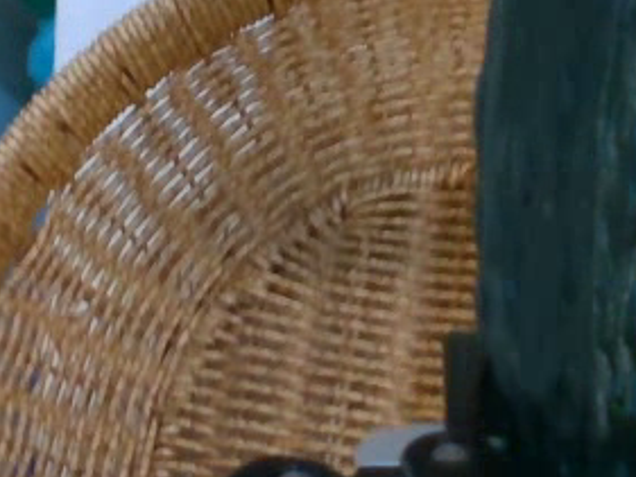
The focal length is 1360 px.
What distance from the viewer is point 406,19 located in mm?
379

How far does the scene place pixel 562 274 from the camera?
0.151 meters

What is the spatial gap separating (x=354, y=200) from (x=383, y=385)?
57 millimetres

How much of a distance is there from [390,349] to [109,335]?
8.1 cm

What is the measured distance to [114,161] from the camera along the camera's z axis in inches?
15.06

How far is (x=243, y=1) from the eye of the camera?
0.367 m

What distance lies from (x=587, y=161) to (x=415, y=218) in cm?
25.0

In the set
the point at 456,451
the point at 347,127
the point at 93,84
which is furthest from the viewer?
the point at 347,127

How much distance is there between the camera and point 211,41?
0.374 meters

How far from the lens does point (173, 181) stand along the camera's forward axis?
0.395 m

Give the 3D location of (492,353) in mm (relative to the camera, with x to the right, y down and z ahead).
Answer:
(20, 13, 159)

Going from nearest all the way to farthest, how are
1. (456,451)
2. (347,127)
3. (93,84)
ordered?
1. (456,451)
2. (93,84)
3. (347,127)

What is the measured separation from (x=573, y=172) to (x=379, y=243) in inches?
9.81

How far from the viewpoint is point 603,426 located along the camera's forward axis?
0.150 metres

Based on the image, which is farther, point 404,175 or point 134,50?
point 404,175

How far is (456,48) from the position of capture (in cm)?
38.6

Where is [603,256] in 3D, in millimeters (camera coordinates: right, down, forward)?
(31, 2, 149)

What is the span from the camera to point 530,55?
152 millimetres

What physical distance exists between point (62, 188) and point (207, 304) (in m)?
0.057

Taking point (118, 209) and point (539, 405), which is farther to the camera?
point (118, 209)

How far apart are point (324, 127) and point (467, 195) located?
4.6 centimetres

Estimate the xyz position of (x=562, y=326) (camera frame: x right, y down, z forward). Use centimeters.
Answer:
(2.7, 1.0, 15.1)
